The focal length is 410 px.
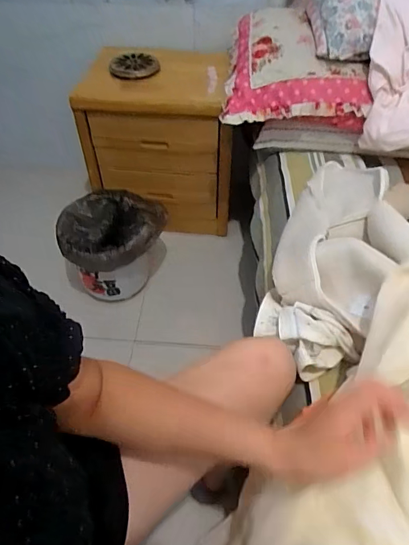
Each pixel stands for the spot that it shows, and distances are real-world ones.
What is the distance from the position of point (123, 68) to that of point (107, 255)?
621mm

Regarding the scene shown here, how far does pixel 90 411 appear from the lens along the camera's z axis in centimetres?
45.1

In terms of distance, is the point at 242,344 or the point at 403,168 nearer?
the point at 242,344

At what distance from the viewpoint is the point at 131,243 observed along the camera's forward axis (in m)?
1.10

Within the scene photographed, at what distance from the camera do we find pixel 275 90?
3.215ft

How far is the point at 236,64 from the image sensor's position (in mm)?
1142

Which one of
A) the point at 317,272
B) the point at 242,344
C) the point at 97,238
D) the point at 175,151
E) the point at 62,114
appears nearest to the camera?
the point at 242,344

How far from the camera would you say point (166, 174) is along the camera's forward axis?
1373mm

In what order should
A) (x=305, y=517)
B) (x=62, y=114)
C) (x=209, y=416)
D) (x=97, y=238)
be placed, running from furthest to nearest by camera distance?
(x=62, y=114) → (x=97, y=238) → (x=305, y=517) → (x=209, y=416)

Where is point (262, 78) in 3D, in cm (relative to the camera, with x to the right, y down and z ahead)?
(14.0, -46.5, 98.4)

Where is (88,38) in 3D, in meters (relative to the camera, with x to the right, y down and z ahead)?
(-0.389, -0.783, 1.371)

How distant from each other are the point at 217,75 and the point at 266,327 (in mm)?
932

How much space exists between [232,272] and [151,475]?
1.01 metres

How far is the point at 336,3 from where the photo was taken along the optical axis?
36.57 inches

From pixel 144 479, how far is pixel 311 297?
37.8cm

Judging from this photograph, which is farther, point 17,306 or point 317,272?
point 317,272

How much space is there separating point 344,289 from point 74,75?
1.25 m

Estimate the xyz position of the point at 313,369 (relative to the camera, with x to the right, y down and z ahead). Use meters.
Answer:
(0.174, 0.155, 0.656)

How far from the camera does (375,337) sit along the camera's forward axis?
549mm

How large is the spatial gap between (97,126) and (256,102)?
0.52 meters

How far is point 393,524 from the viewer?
0.46 meters

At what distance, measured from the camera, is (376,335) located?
0.55 m

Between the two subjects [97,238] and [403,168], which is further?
[97,238]
